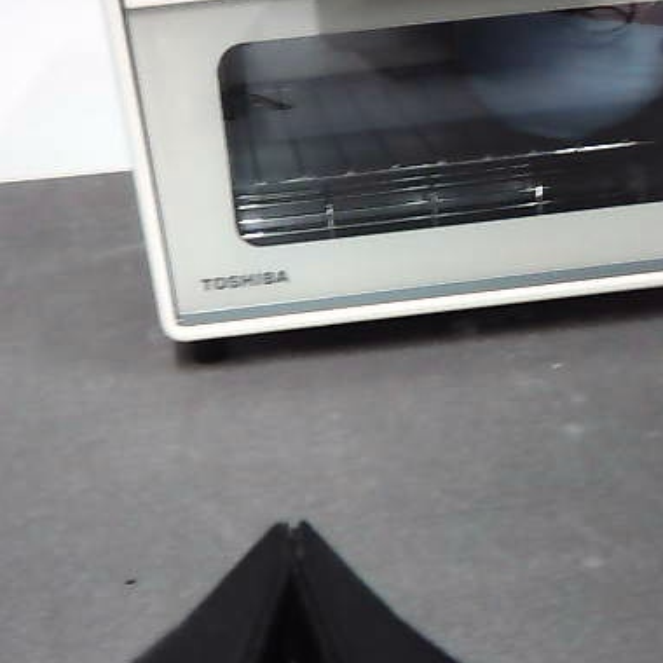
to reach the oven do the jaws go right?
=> yes
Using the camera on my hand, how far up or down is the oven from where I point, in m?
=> 0.050m up
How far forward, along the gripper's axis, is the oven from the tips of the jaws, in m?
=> 0.260m
